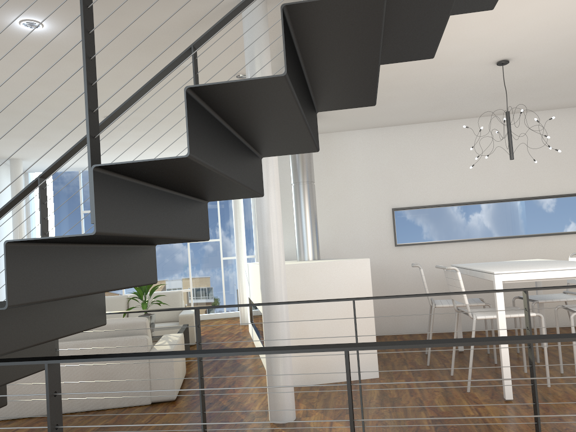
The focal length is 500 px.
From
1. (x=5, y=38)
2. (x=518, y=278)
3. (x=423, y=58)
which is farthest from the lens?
(x=5, y=38)

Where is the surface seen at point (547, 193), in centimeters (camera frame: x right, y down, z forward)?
(264, -37, 508)

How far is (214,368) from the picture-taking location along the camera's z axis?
13.8 feet

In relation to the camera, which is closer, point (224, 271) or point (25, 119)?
point (25, 119)

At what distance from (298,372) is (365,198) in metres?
2.43

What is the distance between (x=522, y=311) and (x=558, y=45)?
71.9 inches

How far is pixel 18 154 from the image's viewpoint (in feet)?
20.6

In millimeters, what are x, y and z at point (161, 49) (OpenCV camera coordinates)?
(-882, -1256, 3484)

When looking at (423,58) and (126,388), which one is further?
(126,388)

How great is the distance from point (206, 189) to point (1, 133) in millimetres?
4562

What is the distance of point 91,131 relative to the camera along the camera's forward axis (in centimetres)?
123

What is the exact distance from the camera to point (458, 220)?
5.28 m

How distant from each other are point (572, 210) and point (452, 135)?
1.44 metres

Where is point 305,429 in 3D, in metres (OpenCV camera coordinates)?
(0.09, 1.04, 2.59)

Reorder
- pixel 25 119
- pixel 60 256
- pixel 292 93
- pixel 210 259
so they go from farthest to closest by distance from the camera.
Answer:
pixel 210 259 > pixel 25 119 > pixel 60 256 > pixel 292 93

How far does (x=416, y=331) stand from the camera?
5.21m

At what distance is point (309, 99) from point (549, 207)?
4307mm

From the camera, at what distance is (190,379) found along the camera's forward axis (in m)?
3.87

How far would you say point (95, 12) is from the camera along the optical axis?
2.92 m

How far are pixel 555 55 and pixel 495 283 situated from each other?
187 centimetres

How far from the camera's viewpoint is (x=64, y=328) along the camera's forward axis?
1865 mm

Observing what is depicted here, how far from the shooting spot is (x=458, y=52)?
3.39 metres

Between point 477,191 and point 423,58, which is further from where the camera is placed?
point 477,191
